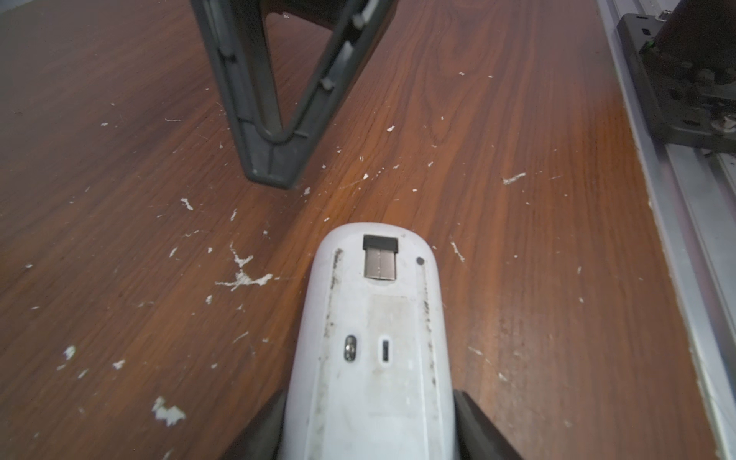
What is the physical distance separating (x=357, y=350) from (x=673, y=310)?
157 millimetres

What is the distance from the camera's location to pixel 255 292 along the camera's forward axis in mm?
127

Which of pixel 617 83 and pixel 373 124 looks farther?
pixel 617 83

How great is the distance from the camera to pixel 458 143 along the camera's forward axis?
184mm

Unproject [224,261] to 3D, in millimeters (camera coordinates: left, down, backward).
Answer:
(75, 7, -135)

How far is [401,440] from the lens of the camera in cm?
7.6

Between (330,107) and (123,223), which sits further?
(123,223)

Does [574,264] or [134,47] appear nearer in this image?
[574,264]

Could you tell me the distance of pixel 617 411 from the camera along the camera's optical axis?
10.4 cm

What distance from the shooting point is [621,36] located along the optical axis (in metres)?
0.26

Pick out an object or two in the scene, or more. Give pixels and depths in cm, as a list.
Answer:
- wireless mouse receiver (381, 256): 11.6 cm

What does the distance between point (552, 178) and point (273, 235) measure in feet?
0.59

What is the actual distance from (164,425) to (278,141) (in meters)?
0.11

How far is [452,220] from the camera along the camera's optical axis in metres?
0.15

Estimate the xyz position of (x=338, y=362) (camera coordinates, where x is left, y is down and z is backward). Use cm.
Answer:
(1.0, 3.7, -8.8)

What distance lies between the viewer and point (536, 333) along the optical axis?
121 millimetres

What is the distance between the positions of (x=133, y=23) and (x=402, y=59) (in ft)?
0.91

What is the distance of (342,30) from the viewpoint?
0.07 meters
